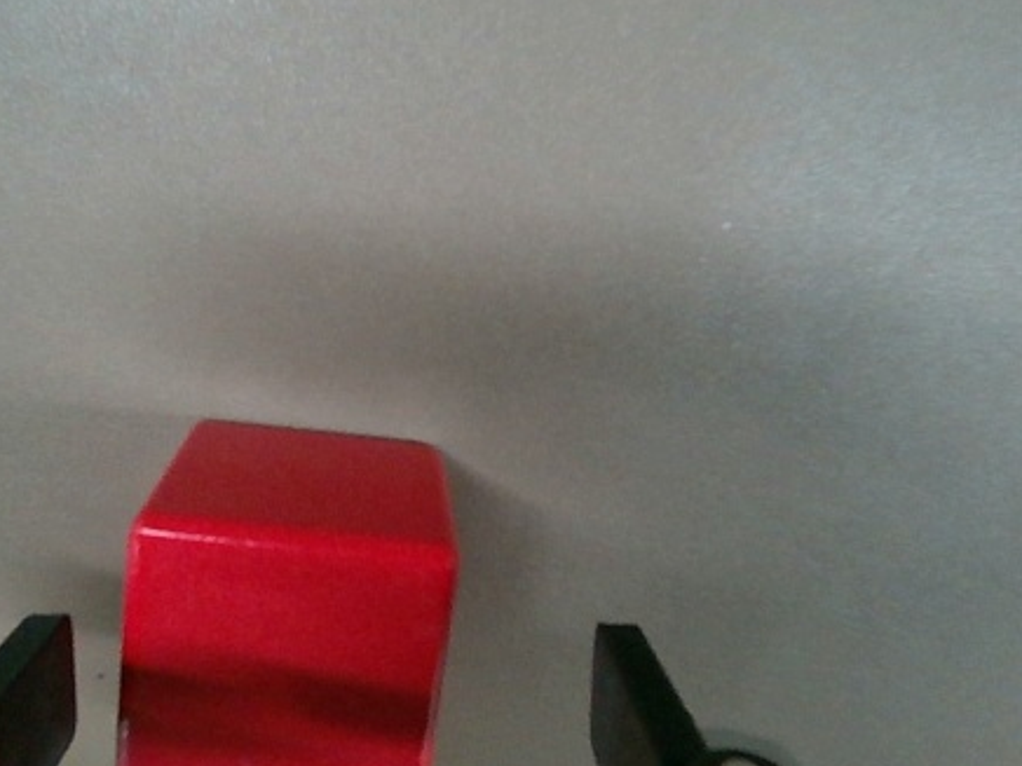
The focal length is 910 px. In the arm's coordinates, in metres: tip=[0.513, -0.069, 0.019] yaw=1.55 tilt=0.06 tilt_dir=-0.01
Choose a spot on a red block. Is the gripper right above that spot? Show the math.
Red block: at (294, 621)
Spot straight below the gripper: (334, 681)
Gap right in the image ≈ -0.004 m
Gap up in the image ≈ 0.026 m
Image right, in the arm's axes = (cos(yaw), sin(yaw)) = (cos(1.55), sin(1.55)) = (0.021, 1.000)
Image up, in the arm's axes = (-sin(yaw), cos(yaw)) = (-1.000, 0.021)
Move = gap right × image right + gap up × image up = -0.004 × (0.021, 1.000) + 0.026 × (-1.000, 0.021) = (-0.026, -0.003) m
Target = tip + move = (0.513, -0.069) + (-0.026, -0.003) = (0.487, -0.072) m
Length of the move = √((-0.026)² + (-0.003)²) = 0.026 m
Lined up (within 0.02 m)? 0.026 ≥ 0.02, so no
